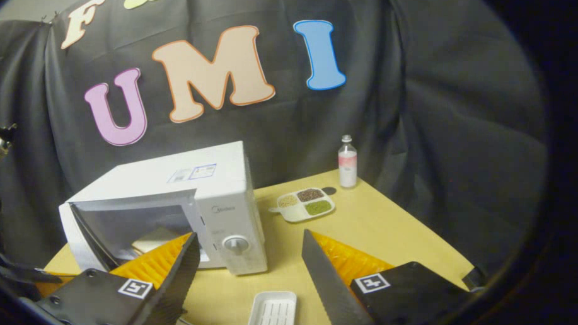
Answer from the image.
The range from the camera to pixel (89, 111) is 469 millimetres.
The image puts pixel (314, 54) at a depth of 602 millimetres.
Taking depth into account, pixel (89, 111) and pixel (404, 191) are 1480 millimetres apart.
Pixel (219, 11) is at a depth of 465 millimetres.
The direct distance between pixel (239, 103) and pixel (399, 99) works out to 672 millimetres.
